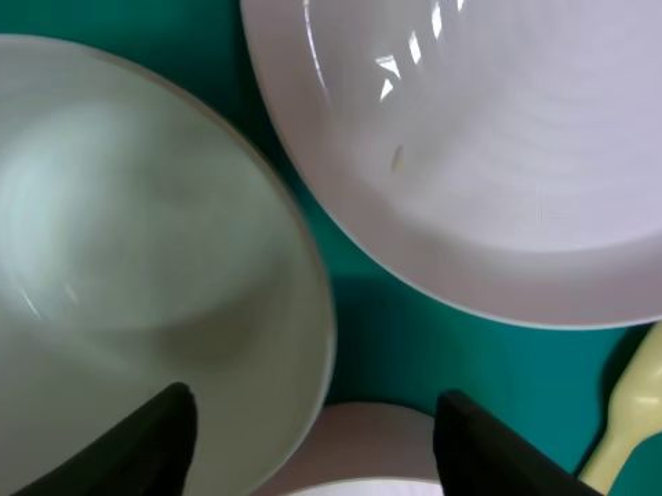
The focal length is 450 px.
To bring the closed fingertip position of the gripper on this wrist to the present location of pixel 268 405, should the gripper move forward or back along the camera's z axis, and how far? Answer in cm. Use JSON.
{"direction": "forward", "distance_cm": 3.5}

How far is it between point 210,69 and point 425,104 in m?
0.062

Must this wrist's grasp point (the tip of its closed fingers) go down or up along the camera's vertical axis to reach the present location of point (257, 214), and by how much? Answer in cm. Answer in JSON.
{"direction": "up", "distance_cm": 4.4}

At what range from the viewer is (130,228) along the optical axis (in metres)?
0.137

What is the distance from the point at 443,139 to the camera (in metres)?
0.130

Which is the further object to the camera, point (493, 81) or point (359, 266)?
point (359, 266)

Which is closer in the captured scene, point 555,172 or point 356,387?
point 555,172

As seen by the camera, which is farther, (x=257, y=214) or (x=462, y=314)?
(x=462, y=314)

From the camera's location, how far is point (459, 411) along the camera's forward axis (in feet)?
0.269

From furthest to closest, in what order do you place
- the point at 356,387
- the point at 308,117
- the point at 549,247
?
1. the point at 356,387
2. the point at 549,247
3. the point at 308,117

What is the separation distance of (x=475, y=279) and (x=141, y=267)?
105 millimetres

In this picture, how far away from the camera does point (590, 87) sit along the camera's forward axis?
0.421 ft

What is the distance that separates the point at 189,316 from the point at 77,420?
0.161 feet

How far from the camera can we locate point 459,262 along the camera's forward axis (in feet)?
0.449

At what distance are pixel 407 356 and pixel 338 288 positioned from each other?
3.6cm

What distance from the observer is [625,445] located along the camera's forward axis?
165mm

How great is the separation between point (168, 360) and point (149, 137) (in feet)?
0.246

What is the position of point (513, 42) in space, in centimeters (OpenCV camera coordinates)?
(5.0, -5.6, 12.4)

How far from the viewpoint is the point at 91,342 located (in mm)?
150

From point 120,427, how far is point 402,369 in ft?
0.358

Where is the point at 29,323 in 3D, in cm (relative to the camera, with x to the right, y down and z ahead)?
(-9.9, 2.5, 14.3)

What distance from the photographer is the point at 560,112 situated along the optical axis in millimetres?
130

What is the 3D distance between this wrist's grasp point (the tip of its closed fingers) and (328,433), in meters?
0.053

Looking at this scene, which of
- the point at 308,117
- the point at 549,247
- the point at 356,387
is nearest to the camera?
the point at 308,117

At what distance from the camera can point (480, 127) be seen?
0.130m

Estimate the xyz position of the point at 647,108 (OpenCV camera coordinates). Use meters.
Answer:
(0.091, -0.040, 0.130)

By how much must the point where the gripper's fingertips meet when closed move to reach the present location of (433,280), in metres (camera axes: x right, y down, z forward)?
(0.034, -0.024, 0.037)
